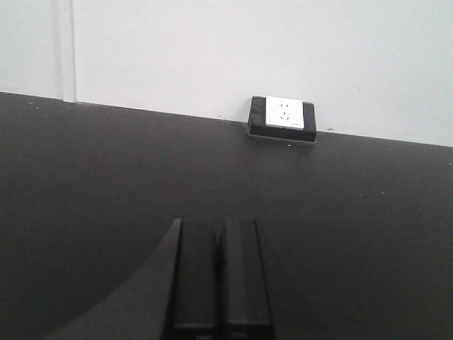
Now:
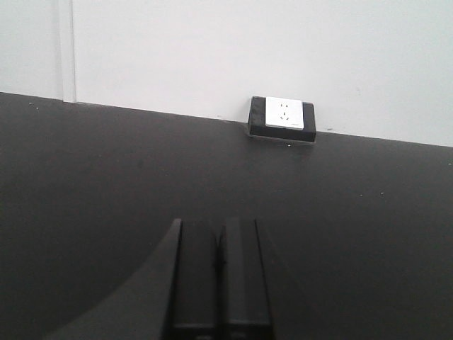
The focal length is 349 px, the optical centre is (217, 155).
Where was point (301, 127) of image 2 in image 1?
[302, 126]
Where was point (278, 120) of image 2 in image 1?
[278, 120]
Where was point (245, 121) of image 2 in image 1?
[246, 121]
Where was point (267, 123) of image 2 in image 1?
[267, 123]
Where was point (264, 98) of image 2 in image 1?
[264, 98]
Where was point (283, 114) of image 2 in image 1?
[283, 114]
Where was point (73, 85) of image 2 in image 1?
[73, 85]
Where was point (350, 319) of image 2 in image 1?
[350, 320]
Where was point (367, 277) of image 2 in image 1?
[368, 277]
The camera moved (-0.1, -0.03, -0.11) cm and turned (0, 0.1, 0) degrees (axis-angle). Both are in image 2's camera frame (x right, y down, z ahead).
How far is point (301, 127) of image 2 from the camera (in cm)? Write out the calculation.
Same point in image 1: (302, 126)
Lens distortion: small
Corrected for the turn = (302, 126) rotated by (0, -0.1, 0) degrees = (301, 126)
Shift in y = 126 - 127 = -1 px, too small to triangulate
Depth: about 77.3 cm
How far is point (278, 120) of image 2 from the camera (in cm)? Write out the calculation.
Same point in image 1: (278, 120)
Lens distortion: small
Corrected for the turn = (278, 120) rotated by (0, -0.1, 0) degrees = (277, 120)
Shift in x = 277 - 278 = -1 px, too small to triangulate
Depth: about 77.8 cm
